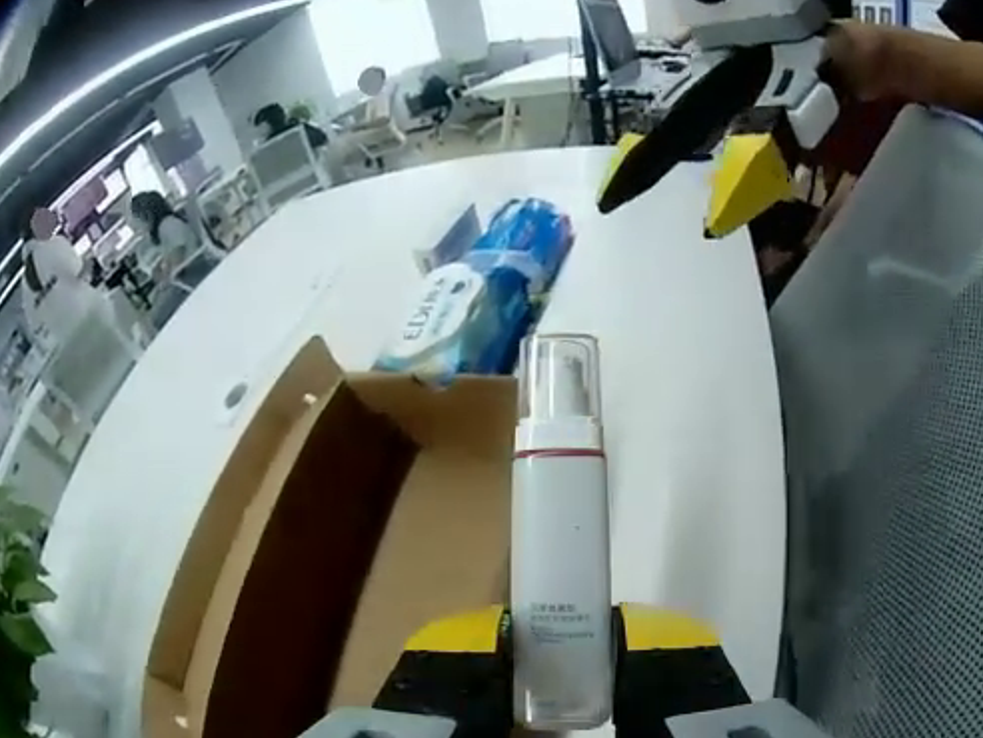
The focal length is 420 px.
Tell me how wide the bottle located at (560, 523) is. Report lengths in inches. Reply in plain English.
It's about 1.1 in across.
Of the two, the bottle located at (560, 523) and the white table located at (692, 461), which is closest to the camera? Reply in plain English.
The bottle is closest.
